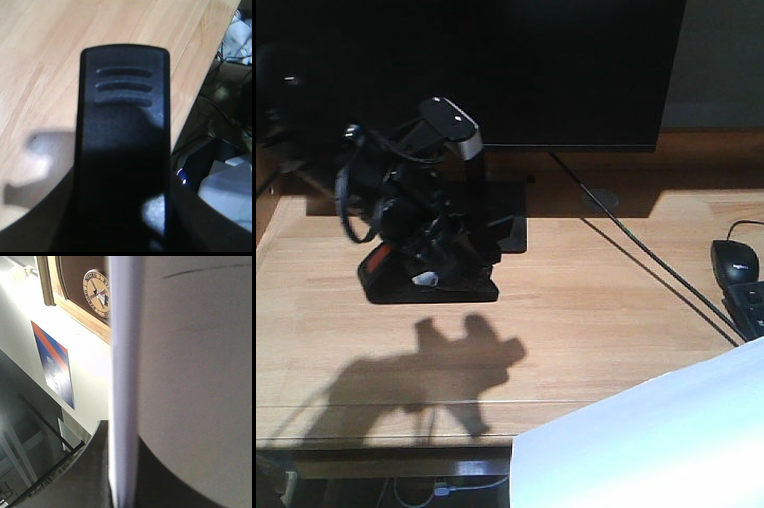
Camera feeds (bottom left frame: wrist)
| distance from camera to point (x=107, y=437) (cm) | 10 |
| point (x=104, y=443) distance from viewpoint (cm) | 9 |
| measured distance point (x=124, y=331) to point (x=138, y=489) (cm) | 4 |
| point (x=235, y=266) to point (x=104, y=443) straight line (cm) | 30 |
